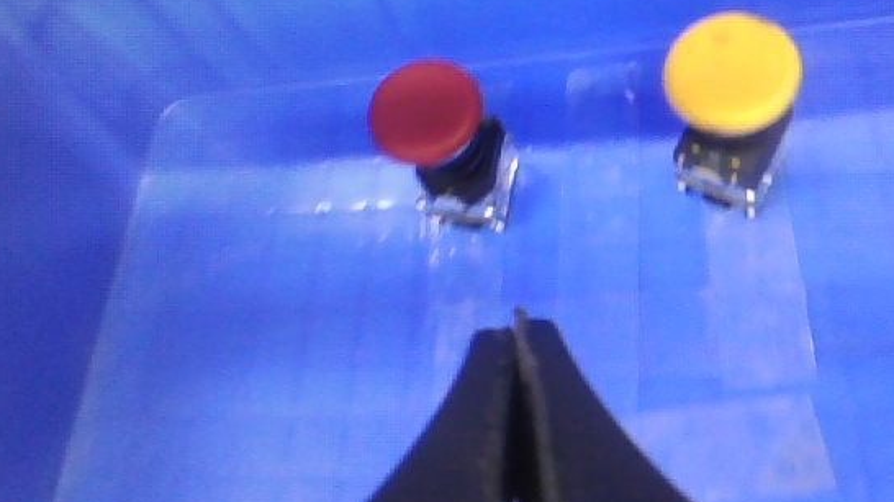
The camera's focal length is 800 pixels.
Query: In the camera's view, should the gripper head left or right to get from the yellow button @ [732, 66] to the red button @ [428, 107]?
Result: left
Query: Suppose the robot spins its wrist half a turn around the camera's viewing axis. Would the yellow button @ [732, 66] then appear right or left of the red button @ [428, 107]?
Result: left
